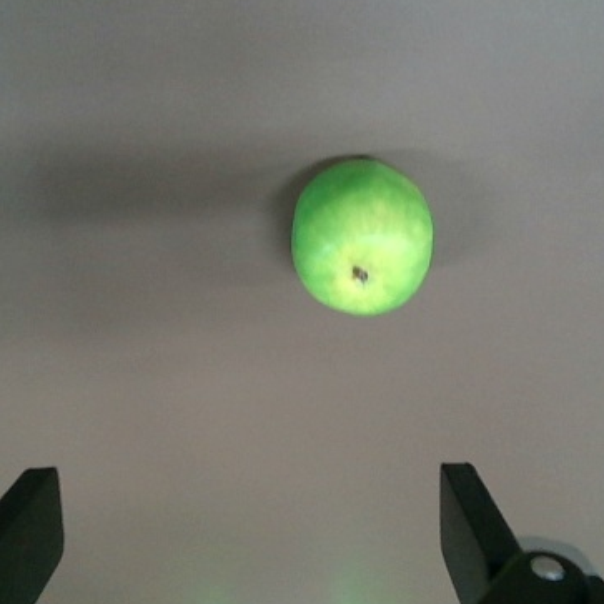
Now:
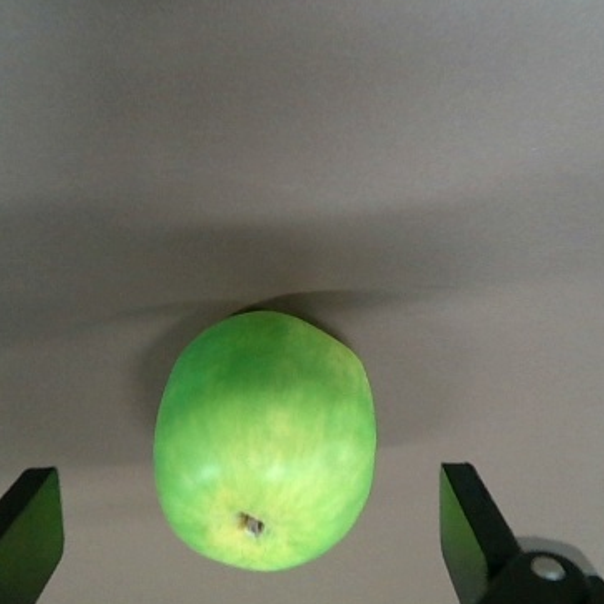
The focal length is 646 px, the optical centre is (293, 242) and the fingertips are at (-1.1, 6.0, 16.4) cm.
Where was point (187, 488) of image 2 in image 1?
[324, 248]
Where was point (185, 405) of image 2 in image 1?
[319, 203]
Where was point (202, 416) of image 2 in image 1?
[332, 206]
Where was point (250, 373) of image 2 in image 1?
[358, 183]
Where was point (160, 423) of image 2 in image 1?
[299, 224]
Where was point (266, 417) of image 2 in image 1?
[371, 205]
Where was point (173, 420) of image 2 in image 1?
[311, 213]
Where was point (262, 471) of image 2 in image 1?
[370, 234]
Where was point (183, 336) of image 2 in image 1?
[303, 180]
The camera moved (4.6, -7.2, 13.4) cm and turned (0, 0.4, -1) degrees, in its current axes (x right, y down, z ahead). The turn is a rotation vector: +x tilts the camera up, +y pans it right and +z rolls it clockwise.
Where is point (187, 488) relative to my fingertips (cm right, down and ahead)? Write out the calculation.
Same point in image 1: (324, 248)
Lens distortion: small
With the camera's turn undone = (324, 248) rotated by (0, -0.4, 1) degrees = (319, 248)
Shift in y = 248 - 488 = -240 px
Pixels from centre = 248 - 242 = 6 px
Depth = (focal length * move down - pixels from centre * move ahead) / shift = (646 * (-7.2) - 6 * 13.4) / (-240) = (-4651.2 - 80.4) / (-240) = -4731.6 / (-240) = 19.7 cm
Right of the camera = (x - centre x) * depth / focal length = (187 - 293) * 19.7 / 646 = -3.2 cm
Down from the camera = (y - centre y) * depth / focal length = (488 - 242) * 19.7 / 646 = 7.5 cm
From the fingertips = (right, down, depth) - fingertips = (-3.2, 7.5, 19.7) - (-1.1, 6.0, 16.4) = (-2.1, 1.5, 3.3) cm
Would the fingertips close on that exact spot? no
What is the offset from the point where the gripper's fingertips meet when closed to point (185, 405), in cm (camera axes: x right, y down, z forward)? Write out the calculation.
Same point in image 1: (319, 203)
Lens distortion: small
With the camera's turn undone = (319, 203) rotated by (0, -0.4, 1) degrees = (315, 203)
Shift in y = 203 - 405 = -202 px
Pixels from centre = 203 - 242 = -39 px
Depth = (focal length * move down - pixels from centre * move ahead) / shift = (646 * (-7.2) - (-39) * 13.4) / (-202) = (-4651.2 - (-522.6)) / (-202) = -4128.6 / (-202) = 20.4 cm
Right of the camera = (x - centre x) * depth / focal length = (185 - 293) * 20.4 / 646 = -3.4 cm
Down from the camera = (y - centre y) * depth / focal length = (405 - 242) * 20.4 / 646 = 5.1 cm
From the fingertips = (right, down, depth) - fingertips = (-3.4, 5.1, 20.4) - (-1.1, 6.0, 16.4) = (-2.3, -0.9, 4.0) cm
Would the fingertips close on that exact spot? no
